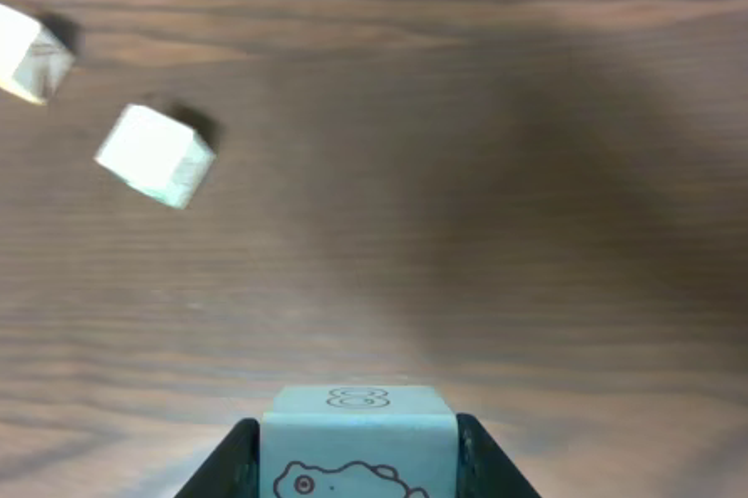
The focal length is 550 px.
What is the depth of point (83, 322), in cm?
25.1
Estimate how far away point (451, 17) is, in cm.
26.8
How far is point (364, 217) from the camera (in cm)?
25.0
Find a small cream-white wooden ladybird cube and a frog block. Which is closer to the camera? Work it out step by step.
Small cream-white wooden ladybird cube: at (5, 46), depth ≈ 24.7 cm
Frog block: at (359, 443), depth ≈ 7.9 cm
Comparison: 7.9 < 24.7
Answer: frog block
